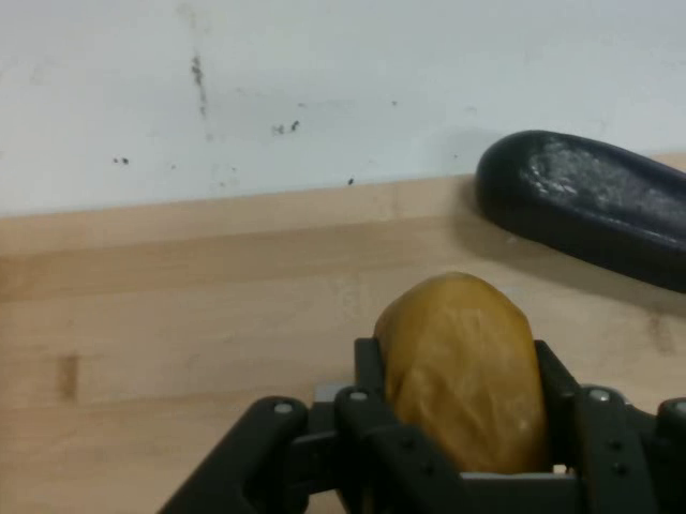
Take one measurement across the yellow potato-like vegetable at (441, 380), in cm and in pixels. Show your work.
Real span ≈ 3.7 cm
Endpoints: (386, 389), (537, 365)
Span in pixels = √((537 - 386)² + (389 - 365)²) = 153 px
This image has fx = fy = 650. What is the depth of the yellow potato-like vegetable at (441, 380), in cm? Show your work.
Depth = focal length · real span / span in pixels = 650 · 3.7 / 153 = 15.7 cm
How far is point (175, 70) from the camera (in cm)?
35.8
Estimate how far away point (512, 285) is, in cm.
28.0
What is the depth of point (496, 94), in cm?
33.7
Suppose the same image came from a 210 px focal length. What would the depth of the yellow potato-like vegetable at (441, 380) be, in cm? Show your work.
Depth = focal length · real span / span in pixels = 210 · 3.7 / 153 = 5.1 cm
